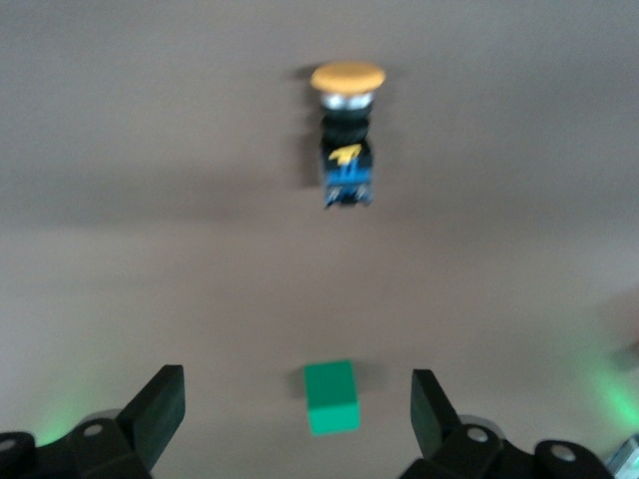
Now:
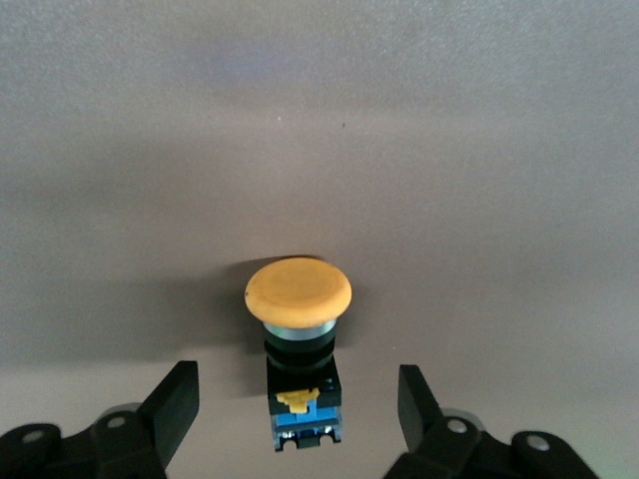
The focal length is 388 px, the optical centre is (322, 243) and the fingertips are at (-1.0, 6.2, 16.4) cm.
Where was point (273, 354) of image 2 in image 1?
[326, 125]
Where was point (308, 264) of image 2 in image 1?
[355, 62]
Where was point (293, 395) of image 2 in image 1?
[340, 149]
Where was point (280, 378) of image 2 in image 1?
[330, 147]
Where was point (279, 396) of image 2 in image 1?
[330, 154]
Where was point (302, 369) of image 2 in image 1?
[346, 137]
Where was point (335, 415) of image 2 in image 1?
[368, 177]
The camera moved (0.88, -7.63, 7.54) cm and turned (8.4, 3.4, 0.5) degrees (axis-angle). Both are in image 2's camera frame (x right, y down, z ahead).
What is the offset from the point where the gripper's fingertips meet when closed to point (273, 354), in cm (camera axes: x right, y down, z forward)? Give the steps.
Same point in image 1: (326, 125)
Lens distortion: small
Corrected for the turn = (326, 125) rotated by (-8.4, -3.4, -0.5) degrees = (302, 185)
Parallax in y = 185 − 354 = -169 px
Pixels from centre = 185 − 243 = -58 px
Depth = (focal length × move down − pixels from centre × move ahead) ÷ parallax = (388 × (-7.63) − (-58) × 7.54) ÷ (-169) = (-2960.44 − (-437.32)) ÷ (-169) = -2523.12 ÷ (-169) = 14.9 cm
Right of the camera = (x − centre x) × depth ÷ focal length = (273 − 322) × 14.9 ÷ 388 = -1.9 cm
Down from the camera = (y − centre y) × depth ÷ focal length = (354 − 243) × 14.9 ÷ 388 = 4.3 cm
Offset = (right, down, depth) − fingertips = (-1.9, 4.3, 14.9) − (-1.0, 6.2, 16.4) = (-0.9, -1.9, -1.5) cm
Between the fingers? no
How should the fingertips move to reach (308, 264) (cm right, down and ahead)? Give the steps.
Same point in image 1: (355, 62)
Lens distortion: small
Corrected for the turn = (355, 62) rotated by (-8.4, -3.4, -0.5) degrees = (329, 128)
Parallax in y = 128 − 264 = -136 px
Pixels from centre = 128 − 243 = -115 px
Depth = (focal length × move down − pixels from centre × move ahead) ÷ parallax = (388 × (-7.63) − (-115) × 7.54) ÷ (-136) = (-2960.44 − (-867.1)) ÷ (-136) = -2093.34 ÷ (-136) = 15.4 cm
Right of the camera = (x − centre x) × depth ÷ focal length = (308 − 322) × 15.4 ÷ 388 = -0.6 cm
Down from the camera = (y − centre y) × depth ÷ focal length = (264 − 243) × 15.4 ÷ 388 = 0.8 cm
Offset = (right, down, depth) − fingertips = (-0.6, 0.8, 15.4) − (-1.0, 6.2, 16.4) = (0.4, -5.4, -1.0) cm
Between the fingers? no
